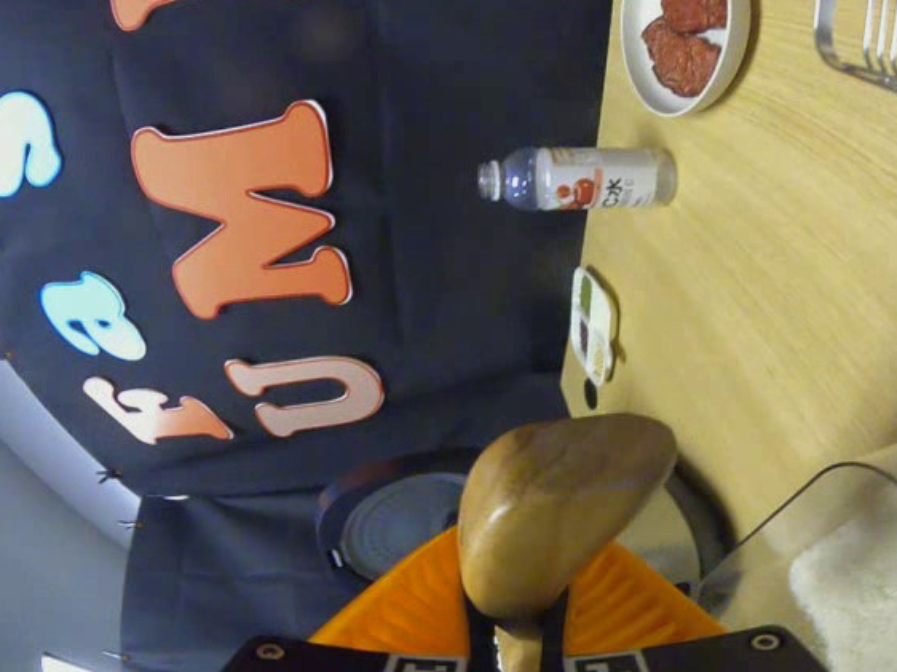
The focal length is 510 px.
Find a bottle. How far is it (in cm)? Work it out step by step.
Position in the image: (545, 176)
Edge pixels: (478, 178), (675, 178)
Size in pixels = 675 - 478 = 197 px
Actual size ≈ 19.2 cm
Distance from the camera = focal length · actual size / size in pixels = 510 · 19.2 / 197 = 49.7 cm
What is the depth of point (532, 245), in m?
0.83
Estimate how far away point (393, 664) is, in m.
0.06
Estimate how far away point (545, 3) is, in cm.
56.4
